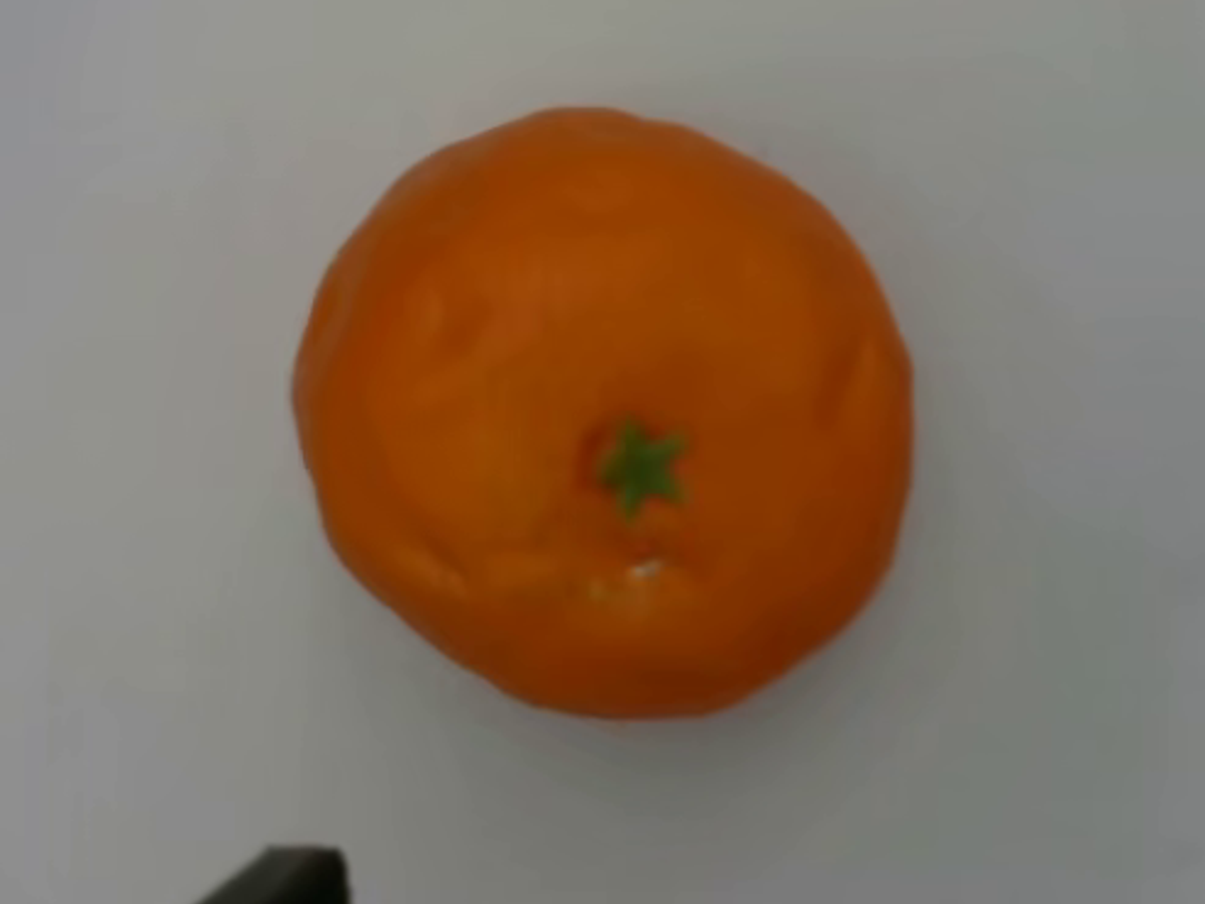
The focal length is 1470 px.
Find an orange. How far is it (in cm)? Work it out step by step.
Pixel: (607, 409)
Opposite edges: (369, 219), (858, 610)
Apparent size = sqrt((858 - 369)^2 + (610 - 219)^2) = 626 px
True size: about 6.9 cm
Depth = focal length * true size / apparent size = 1470 * 6.9 / 626 = 16.2 cm
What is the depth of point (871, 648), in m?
0.217
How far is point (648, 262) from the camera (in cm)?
14.9
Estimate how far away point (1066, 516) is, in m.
0.217
